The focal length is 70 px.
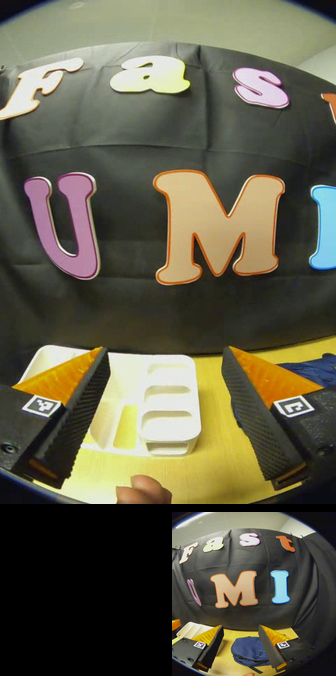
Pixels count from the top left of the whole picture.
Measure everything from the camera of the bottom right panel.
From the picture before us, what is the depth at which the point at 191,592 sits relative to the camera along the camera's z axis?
0.514 meters

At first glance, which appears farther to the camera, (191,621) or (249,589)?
(191,621)

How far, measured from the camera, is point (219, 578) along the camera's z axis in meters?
0.474

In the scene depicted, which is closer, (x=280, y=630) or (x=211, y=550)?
(x=211, y=550)

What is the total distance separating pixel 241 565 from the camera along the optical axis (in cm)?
47.9

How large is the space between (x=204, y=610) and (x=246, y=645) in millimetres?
537

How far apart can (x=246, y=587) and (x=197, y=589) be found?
0.457 meters

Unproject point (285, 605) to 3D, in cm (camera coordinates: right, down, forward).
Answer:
(26.3, 10.1, 54.7)

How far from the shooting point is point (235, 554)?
0.460 metres

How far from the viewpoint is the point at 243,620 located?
58.2 cm

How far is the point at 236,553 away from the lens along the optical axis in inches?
18.10

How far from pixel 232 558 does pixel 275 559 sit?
0.329 m

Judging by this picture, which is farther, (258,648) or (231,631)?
(231,631)

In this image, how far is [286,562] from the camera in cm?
52.3

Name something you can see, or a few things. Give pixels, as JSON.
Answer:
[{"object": "yellow table", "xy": [229, 663]}, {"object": "blue schoolbag", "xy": [249, 651]}]

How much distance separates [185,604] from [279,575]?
1.044 metres

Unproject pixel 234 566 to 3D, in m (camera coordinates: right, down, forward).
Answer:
(-0.134, -0.227, 0.475)

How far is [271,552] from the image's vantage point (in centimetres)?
48.7
